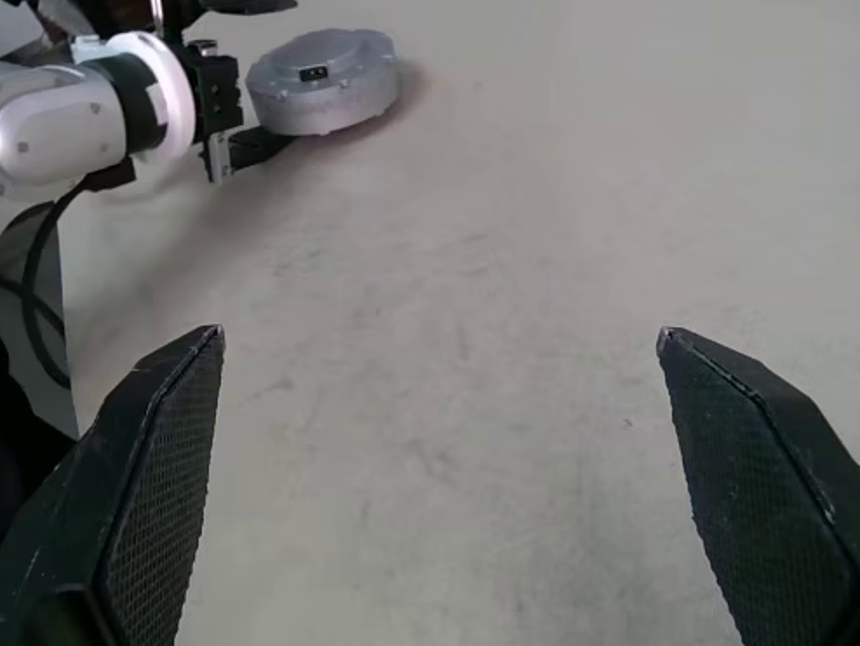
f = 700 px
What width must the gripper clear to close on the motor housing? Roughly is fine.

I'd put it at 8 cm.

